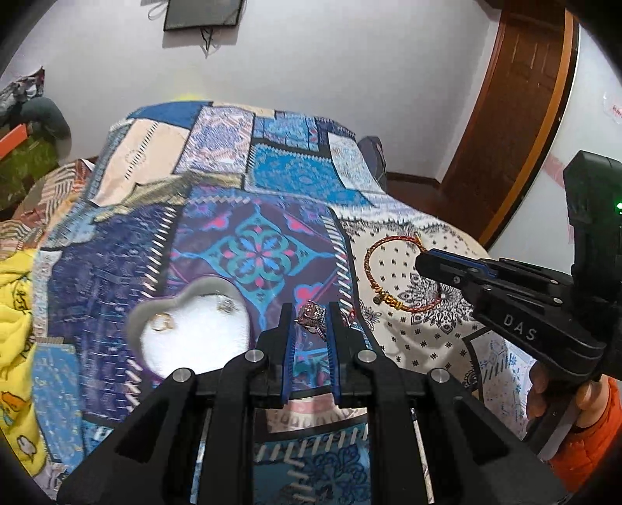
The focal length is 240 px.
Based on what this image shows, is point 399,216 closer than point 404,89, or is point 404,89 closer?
point 399,216

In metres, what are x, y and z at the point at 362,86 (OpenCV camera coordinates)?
(0.324, -1.054, 1.244)

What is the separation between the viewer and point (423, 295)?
0.866 ft

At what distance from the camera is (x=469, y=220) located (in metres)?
1.663

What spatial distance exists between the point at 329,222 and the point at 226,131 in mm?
451

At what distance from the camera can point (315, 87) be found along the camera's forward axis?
1195mm

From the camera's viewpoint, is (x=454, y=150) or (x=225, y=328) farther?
(x=454, y=150)

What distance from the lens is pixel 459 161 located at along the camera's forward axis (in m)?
1.700

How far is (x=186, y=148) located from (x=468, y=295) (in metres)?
0.613

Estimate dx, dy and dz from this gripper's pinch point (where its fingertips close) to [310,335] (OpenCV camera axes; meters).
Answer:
(-0.001, 0.043, 0.079)

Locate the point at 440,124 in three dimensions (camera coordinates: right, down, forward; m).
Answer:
(1.075, -1.052, 1.590)

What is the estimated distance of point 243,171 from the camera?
0.499 metres

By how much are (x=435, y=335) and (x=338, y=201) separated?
0.321m

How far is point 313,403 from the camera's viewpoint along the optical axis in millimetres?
159

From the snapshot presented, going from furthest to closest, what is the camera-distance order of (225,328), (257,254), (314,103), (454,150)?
(454,150), (314,103), (257,254), (225,328)

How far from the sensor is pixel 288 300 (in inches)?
8.80

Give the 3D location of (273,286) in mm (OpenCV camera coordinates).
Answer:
(-37, 35, 227)

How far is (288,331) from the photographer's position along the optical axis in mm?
95

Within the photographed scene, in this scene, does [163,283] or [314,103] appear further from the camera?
[314,103]

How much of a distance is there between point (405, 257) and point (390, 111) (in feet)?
5.113

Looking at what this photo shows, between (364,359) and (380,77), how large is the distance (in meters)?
1.687

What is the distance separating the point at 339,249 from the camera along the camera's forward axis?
27.2 centimetres

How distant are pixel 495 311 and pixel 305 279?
183 mm

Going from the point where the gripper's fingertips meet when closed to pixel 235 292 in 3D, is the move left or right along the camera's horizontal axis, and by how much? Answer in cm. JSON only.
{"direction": "left", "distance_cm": 6.0}

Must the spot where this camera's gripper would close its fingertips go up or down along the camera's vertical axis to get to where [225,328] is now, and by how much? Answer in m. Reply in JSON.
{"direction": "down", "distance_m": 0.024}

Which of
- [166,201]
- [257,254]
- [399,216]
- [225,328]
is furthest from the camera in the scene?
[399,216]

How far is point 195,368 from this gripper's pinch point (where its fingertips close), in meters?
0.091
